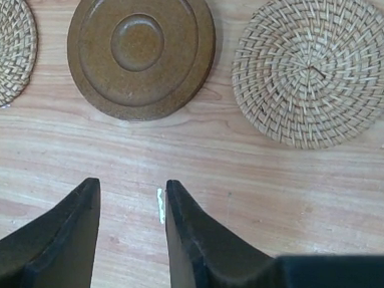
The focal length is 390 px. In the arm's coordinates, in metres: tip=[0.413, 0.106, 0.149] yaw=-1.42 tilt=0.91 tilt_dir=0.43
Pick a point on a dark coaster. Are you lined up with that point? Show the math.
Dark coaster: at (141, 40)
Where the gripper would land if lowered straight down: (202, 165)
Gap right in the image: about -0.041 m
Gap up in the image: about 0.088 m
Image right, in the arm's axes = (cos(yaw), sin(yaw)) = (cos(-1.42), sin(-1.42)) = (0.150, -0.989)
Image up, in the arm's axes = (-sin(yaw), cos(yaw)) = (0.989, 0.150)
Move = gap right * image right + gap up * image up = -0.041 * (0.150, -0.989) + 0.088 * (0.989, 0.150) = (0.081, 0.054) m
New position = tip + move = (0.413, 0.106) + (0.081, 0.054) = (0.494, 0.160) m
Distance to move = sqrt(0.081^2 + 0.054^2) = 0.097 m
Lined up (within 0.02 m)? 0.097 >= 0.02, so no
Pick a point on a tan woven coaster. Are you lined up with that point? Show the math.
Tan woven coaster: at (316, 65)
Where the gripper would land if lowered straight down: (202, 165)
Gap right in the image: about 0.074 m
Gap up in the image: about 0.065 m
Image right, in the arm's axes = (cos(yaw), sin(yaw)) = (cos(-1.42), sin(-1.42)) = (0.150, -0.989)
Image up, in the arm's axes = (-sin(yaw), cos(yaw)) = (0.989, 0.150)
Move = gap right * image right + gap up * image up = 0.074 * (0.150, -0.989) + 0.065 * (0.989, 0.150) = (0.075, -0.063) m
New position = tip + move = (0.413, 0.106) + (0.075, -0.063) = (0.488, 0.043) m
Distance to move = sqrt(0.075^2 + (-0.063)^2) = 0.098 m
Lined up (within 0.02 m)? 0.098 >= 0.02, so no
